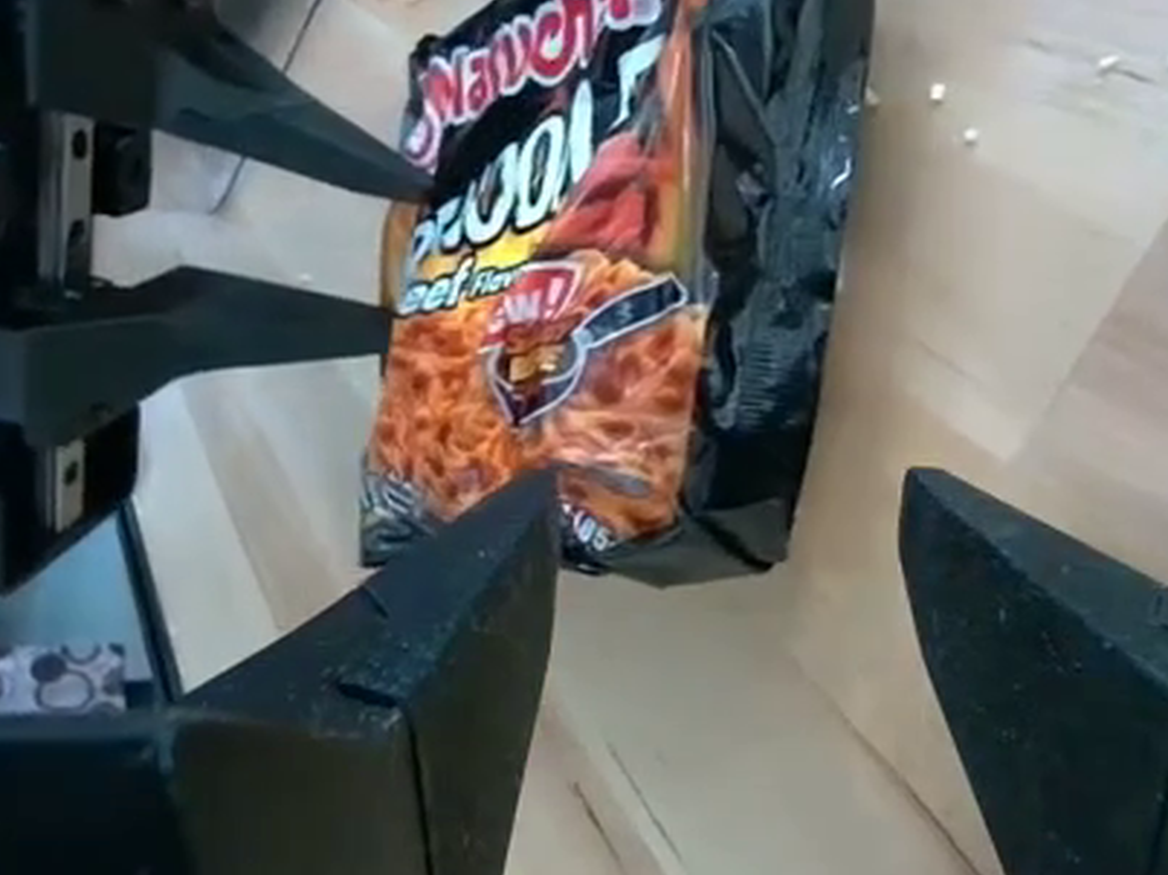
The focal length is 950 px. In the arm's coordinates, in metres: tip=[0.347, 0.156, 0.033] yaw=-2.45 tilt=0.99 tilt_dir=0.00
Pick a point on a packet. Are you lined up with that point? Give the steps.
Packet: pixel (630, 120)
Going straight down, the gripper lands at: (938, 533)
Error right in the picture ≈ -0.030 m
Error up in the picture ≈ 0.063 m
Picture right, in the arm's axes = (cos(yaw), sin(yaw)) = (cos(-2.45), sin(-2.45)) = (-0.770, -0.638)
Picture up, in the arm's axes = (-sin(yaw), cos(yaw)) = (0.638, -0.770)
Move = error right × picture right + error up × picture up = -0.030 × (-0.770, -0.638) + 0.063 × (0.638, -0.770) = (0.063, -0.029) m
New position = tip + move = (0.347, 0.156) + (0.063, -0.029) = (0.410, 0.127) m
Length of the move = √(0.063² + (-0.029)²) = 0.069 m
Lined up (within 0.02 m)? 0.069 ≥ 0.02, so no
